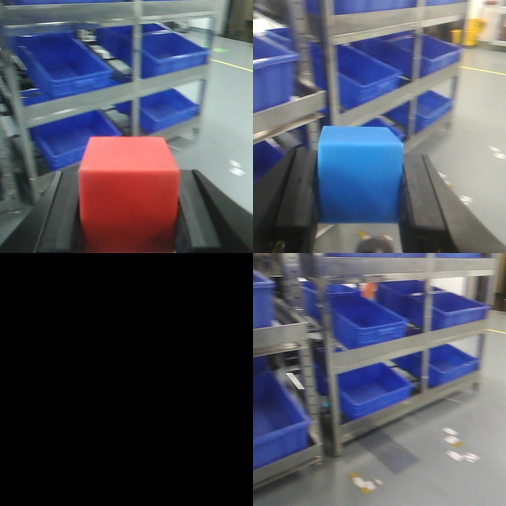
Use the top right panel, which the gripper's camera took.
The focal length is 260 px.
Ignore everything else; how wide is the blue block seen at (359,173)?
a: 3 centimetres
b: 6 centimetres
c: 10 centimetres
a
What's the distance from my viewpoint to the blue block seen at (359,173)?
a: 5 centimetres
b: 10 centimetres
b
